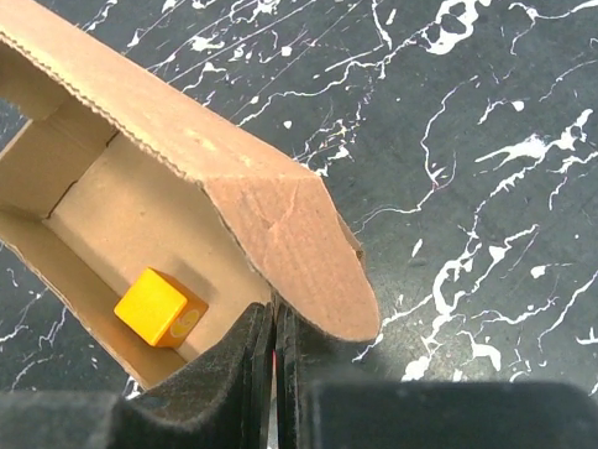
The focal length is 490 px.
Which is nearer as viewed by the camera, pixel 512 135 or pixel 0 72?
pixel 0 72

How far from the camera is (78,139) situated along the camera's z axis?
0.908 ft

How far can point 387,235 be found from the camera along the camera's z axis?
0.836 ft

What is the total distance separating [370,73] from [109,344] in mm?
201

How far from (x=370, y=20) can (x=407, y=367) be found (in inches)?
7.89

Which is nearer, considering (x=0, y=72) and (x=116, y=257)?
(x=0, y=72)

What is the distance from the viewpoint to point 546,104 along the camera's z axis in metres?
0.260

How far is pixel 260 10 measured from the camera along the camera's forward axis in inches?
12.24

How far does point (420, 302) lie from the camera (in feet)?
0.793

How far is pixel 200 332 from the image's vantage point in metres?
0.256

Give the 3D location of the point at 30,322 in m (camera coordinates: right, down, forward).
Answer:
(-0.156, 0.057, 0.278)

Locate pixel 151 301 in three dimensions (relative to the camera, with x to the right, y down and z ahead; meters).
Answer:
(-0.071, 0.037, 0.233)

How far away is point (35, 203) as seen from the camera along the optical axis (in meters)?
0.279

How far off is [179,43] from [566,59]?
0.745 feet

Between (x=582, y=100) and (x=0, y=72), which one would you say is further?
(x=582, y=100)

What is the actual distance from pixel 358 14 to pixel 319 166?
99 mm

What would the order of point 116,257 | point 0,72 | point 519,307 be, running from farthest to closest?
point 116,257
point 519,307
point 0,72

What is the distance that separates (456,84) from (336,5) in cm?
9.0

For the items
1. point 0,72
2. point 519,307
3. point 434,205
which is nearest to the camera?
point 0,72

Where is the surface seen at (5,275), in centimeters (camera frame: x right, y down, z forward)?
(-17.6, 3.1, 29.0)

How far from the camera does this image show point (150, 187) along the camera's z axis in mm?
285

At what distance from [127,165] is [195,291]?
89mm

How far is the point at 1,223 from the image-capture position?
25.0 centimetres
